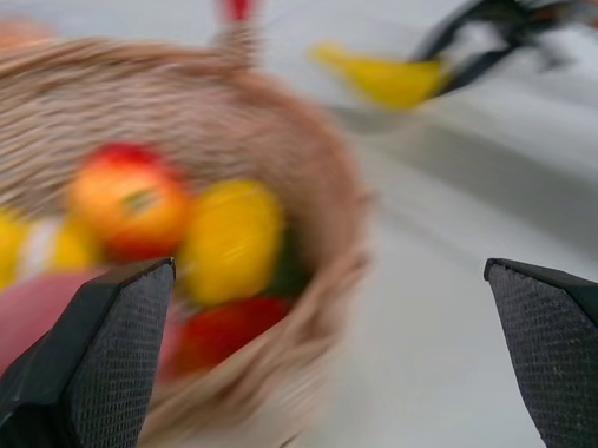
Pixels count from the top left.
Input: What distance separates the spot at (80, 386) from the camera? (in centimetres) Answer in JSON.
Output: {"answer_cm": 6}
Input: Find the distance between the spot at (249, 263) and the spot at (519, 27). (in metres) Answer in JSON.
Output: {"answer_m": 0.25}
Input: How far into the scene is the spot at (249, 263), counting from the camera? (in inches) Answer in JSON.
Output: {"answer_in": 8}
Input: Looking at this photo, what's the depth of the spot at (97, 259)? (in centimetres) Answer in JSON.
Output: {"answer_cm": 20}
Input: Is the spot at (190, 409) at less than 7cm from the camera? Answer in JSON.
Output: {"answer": false}
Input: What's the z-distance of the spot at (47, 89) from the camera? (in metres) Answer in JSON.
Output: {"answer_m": 0.22}
